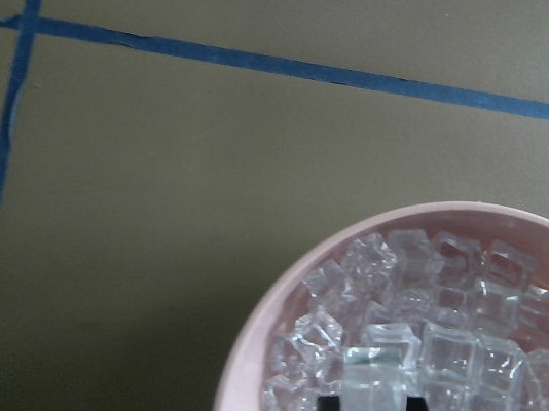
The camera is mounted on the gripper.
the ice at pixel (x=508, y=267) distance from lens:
24 cm
